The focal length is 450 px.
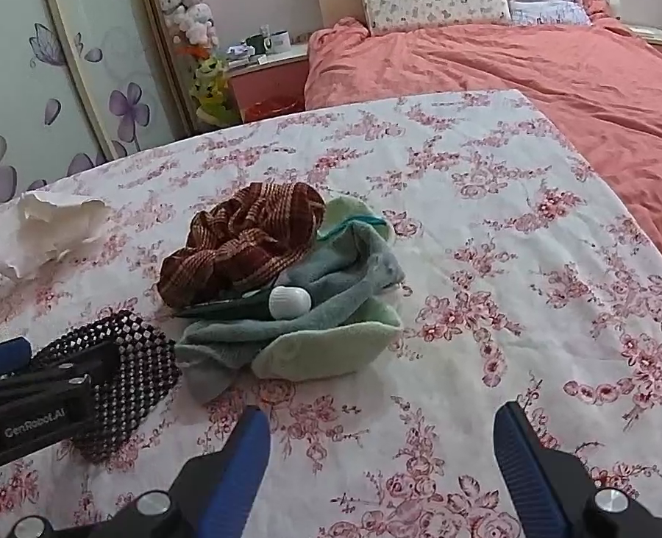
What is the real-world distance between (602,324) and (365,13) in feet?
6.831

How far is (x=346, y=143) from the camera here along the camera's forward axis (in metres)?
0.378

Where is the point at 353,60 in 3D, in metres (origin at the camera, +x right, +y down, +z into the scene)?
(0.066, -0.779, 1.565)

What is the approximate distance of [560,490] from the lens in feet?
0.242

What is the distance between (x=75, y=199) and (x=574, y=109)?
3.695 ft

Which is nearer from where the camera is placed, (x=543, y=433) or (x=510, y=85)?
(x=543, y=433)

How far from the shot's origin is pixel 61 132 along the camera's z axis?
142.2cm

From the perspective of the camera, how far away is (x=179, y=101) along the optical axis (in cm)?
235.8

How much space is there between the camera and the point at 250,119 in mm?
2016

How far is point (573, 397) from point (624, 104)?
1.210m

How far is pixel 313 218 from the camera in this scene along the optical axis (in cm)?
22.1

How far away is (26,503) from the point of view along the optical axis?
16.6 centimetres

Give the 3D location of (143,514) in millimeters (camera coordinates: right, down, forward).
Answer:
(-37, 45, 71)

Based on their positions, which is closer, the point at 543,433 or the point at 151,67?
the point at 543,433

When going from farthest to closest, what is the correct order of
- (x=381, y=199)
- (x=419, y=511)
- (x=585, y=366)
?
(x=381, y=199) → (x=585, y=366) → (x=419, y=511)

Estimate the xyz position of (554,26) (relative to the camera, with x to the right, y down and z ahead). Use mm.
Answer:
(975, -1140, 1674)

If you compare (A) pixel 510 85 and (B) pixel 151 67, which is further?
(B) pixel 151 67

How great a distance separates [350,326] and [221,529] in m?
0.106

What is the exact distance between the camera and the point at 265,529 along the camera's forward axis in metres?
0.146

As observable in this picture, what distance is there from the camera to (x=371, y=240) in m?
0.202

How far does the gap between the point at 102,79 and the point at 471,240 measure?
1.936 metres

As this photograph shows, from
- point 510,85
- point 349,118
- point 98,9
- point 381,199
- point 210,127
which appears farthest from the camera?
point 210,127

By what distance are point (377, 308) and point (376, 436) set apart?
5.4 cm
